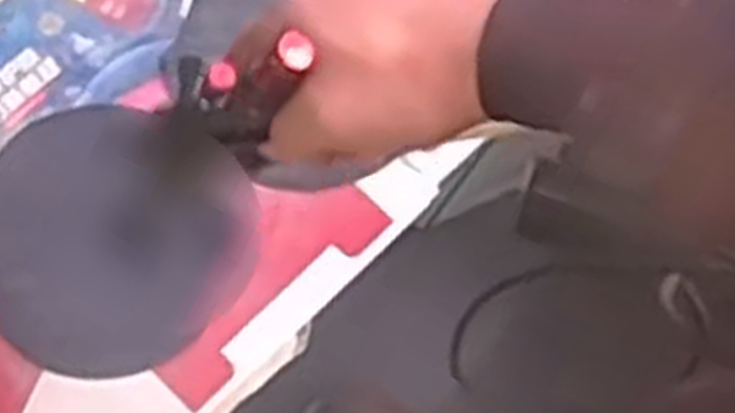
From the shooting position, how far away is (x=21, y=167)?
771mm

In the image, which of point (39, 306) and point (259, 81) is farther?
point (39, 306)

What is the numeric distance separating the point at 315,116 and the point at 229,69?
1.52 inches

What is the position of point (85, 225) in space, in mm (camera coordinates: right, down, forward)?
(-157, 11, 772)

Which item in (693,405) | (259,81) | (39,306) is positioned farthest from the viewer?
(39,306)

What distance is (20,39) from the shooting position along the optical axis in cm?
79.4

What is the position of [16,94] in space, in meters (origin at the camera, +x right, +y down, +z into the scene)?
(-0.200, -0.064, 0.784)

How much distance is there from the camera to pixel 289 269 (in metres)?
0.781

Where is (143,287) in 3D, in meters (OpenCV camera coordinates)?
(-0.124, 0.045, 0.770)

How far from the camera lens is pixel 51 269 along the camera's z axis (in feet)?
2.498

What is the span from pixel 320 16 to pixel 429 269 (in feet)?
3.407

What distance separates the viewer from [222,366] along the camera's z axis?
75.4 centimetres

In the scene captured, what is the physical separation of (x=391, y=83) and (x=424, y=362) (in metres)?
1.071

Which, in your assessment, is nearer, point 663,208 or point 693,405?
point 663,208

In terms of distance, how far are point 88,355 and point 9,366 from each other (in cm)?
4.3

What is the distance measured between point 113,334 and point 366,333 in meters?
0.816

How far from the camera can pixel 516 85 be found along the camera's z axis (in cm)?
52.0

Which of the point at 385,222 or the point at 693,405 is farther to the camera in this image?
the point at 385,222

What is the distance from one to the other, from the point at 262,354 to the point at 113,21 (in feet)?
0.699

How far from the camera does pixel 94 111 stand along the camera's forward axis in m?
0.785

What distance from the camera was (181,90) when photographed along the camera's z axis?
0.798 metres

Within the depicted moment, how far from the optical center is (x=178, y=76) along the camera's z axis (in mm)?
799

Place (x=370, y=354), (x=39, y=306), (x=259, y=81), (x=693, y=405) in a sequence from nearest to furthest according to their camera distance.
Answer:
(x=259, y=81) < (x=693, y=405) < (x=39, y=306) < (x=370, y=354)
